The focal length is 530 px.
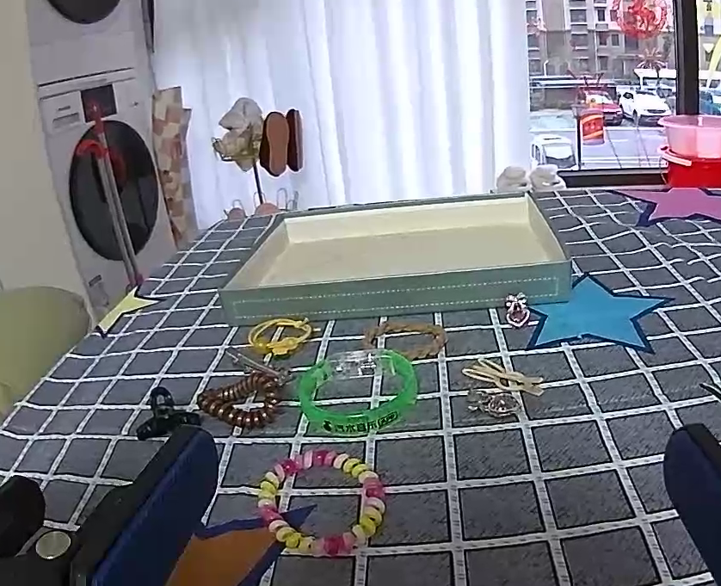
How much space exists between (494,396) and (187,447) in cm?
24.0

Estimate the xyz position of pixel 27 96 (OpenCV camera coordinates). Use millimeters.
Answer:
(-792, -436, 990)

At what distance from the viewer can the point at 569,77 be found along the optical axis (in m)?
1.969

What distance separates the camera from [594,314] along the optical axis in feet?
1.227

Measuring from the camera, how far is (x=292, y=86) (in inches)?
80.82

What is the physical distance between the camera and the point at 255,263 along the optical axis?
0.524 m

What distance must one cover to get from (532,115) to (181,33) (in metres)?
1.585

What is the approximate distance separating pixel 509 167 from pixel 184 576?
75.95 inches

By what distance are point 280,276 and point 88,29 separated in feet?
5.233

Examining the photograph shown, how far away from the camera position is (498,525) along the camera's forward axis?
22.1 centimetres

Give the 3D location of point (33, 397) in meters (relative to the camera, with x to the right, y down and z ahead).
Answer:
(-0.282, 0.089, 0.384)

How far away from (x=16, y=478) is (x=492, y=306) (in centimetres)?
35.3

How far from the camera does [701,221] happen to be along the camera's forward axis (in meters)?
0.517

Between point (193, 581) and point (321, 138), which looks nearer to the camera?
point (193, 581)

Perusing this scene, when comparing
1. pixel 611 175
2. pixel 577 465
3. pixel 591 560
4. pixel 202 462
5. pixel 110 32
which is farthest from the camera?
pixel 611 175

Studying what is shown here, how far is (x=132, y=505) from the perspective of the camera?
0.081 metres

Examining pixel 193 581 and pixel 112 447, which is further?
pixel 112 447

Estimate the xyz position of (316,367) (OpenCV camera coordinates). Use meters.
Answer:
(-0.030, 0.049, 0.353)

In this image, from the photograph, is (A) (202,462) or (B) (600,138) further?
(B) (600,138)

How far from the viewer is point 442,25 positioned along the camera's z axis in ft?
6.009

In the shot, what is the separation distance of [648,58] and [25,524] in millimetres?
2440

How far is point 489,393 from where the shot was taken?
0.311 m

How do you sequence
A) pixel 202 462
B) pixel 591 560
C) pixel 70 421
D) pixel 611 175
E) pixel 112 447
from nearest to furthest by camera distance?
pixel 202 462 → pixel 591 560 → pixel 112 447 → pixel 70 421 → pixel 611 175
